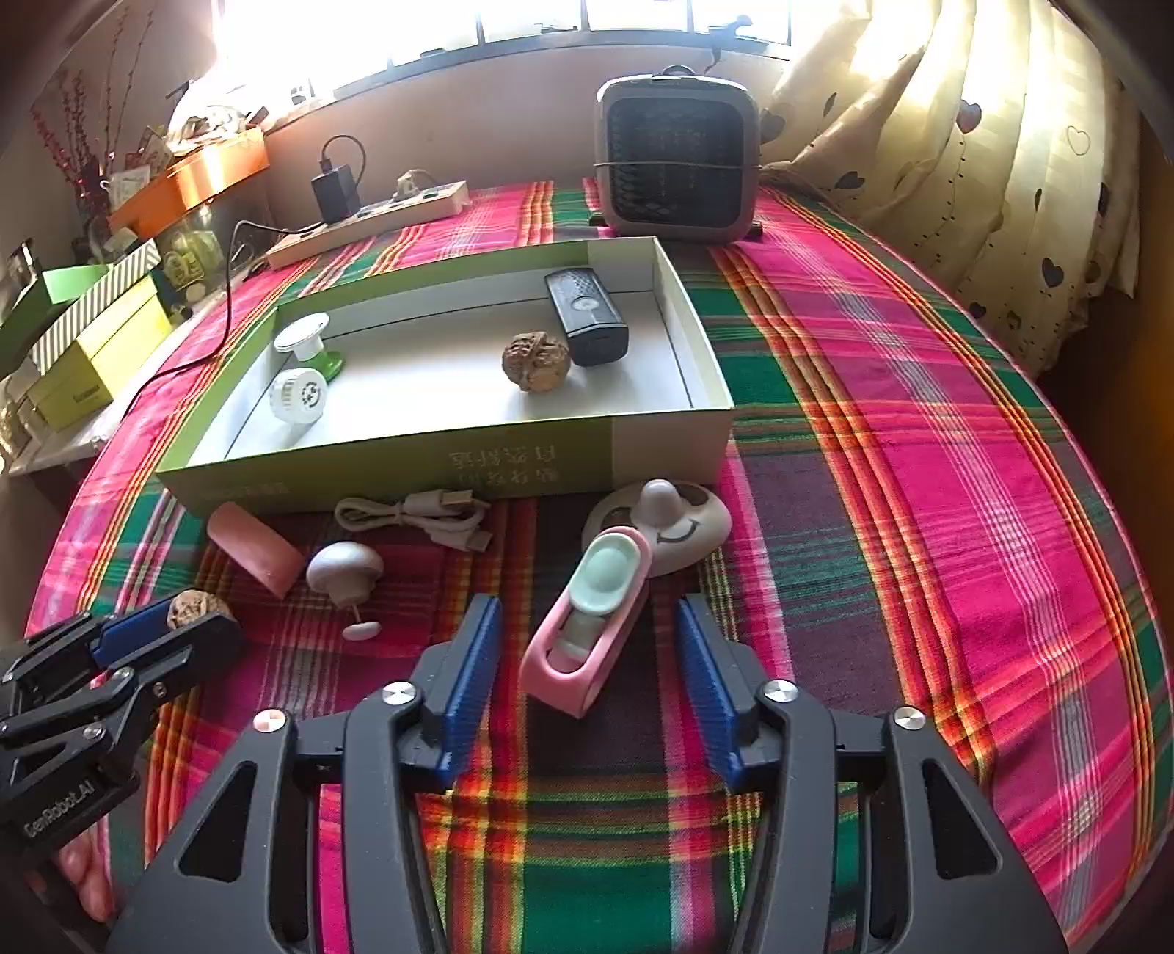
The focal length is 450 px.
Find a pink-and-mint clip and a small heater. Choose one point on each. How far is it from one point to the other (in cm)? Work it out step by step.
Pink-and-mint clip: at (569, 660), depth ≈ 10.2 cm
Small heater: at (679, 133), depth ≈ 22.8 cm
Difference across the image ≈ 28.8 cm
Depth difference = 22.8 − 10.2 = 12.6 cm
Straight-line distance = √(difference across the image² + depth difference²) = √(28.8² + 12.6²) = 31.4 cm
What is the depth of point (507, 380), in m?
0.197
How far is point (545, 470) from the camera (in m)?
0.142
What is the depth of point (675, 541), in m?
0.124
